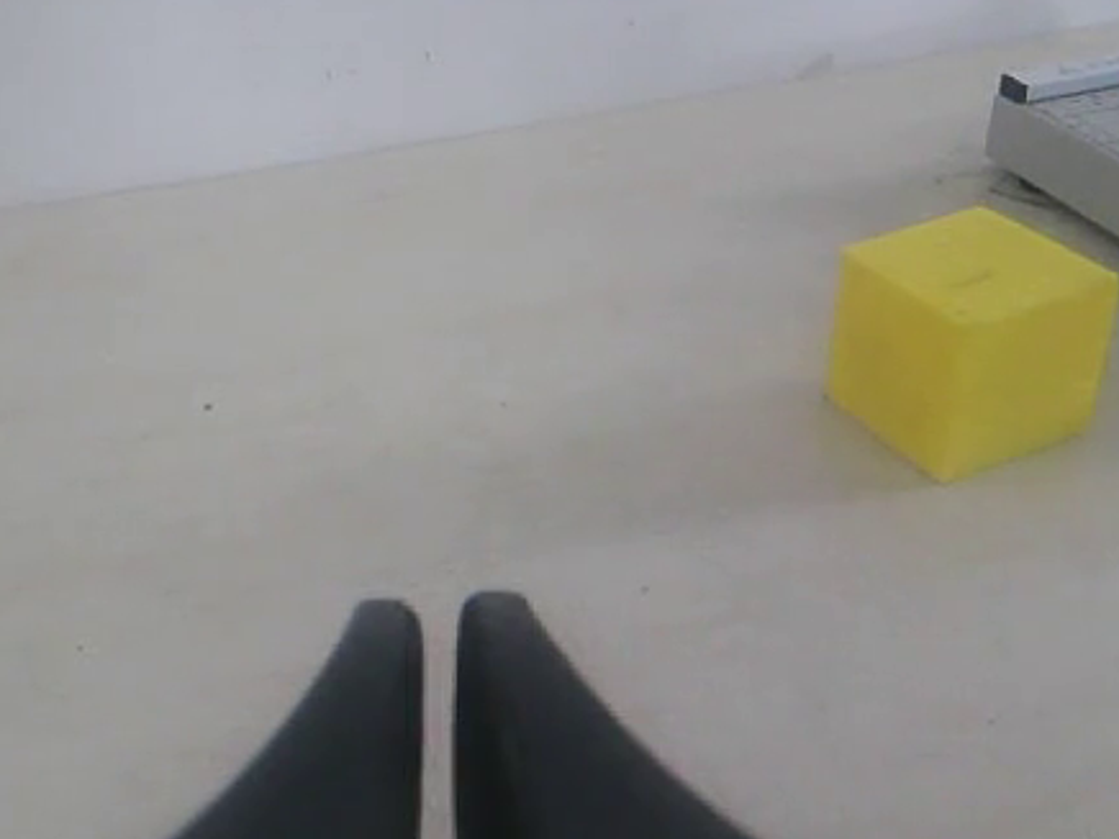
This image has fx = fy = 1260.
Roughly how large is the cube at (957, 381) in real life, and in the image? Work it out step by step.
Actual size: about 9.5 cm
Opposite edges: (934, 479), (997, 214)
Apparent size = sqrt((997 - 934)^2 + (479 - 214)^2) = 272 px
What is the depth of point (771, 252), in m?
0.54
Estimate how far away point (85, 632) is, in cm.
37.7
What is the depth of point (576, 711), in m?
0.09
